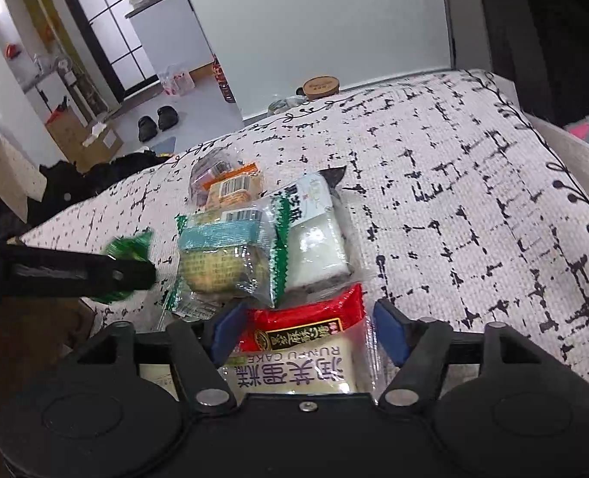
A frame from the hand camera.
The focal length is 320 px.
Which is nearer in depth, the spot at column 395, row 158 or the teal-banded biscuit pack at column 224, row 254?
teal-banded biscuit pack at column 224, row 254
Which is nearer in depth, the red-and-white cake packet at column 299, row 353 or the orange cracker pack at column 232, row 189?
red-and-white cake packet
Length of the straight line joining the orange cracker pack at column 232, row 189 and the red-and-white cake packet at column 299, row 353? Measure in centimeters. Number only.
14.6
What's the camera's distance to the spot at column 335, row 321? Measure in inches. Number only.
5.0
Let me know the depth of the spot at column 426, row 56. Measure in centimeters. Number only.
110.3
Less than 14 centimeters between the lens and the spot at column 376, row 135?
no
